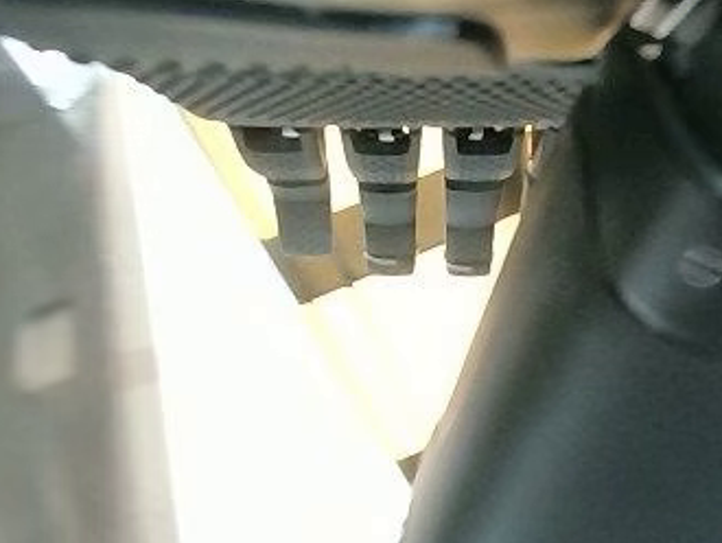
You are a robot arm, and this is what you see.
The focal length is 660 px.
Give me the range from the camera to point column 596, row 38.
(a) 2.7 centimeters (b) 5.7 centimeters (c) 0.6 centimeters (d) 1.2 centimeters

(b) 5.7 centimeters

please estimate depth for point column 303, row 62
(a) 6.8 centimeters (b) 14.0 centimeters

(a) 6.8 centimeters

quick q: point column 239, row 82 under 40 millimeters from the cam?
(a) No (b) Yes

(a) No

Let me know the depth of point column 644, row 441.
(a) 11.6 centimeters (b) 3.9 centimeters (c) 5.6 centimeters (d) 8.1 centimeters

(c) 5.6 centimeters

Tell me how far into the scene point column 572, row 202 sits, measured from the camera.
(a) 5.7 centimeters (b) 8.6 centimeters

(a) 5.7 centimeters

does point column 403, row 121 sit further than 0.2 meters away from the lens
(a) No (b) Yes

(a) No

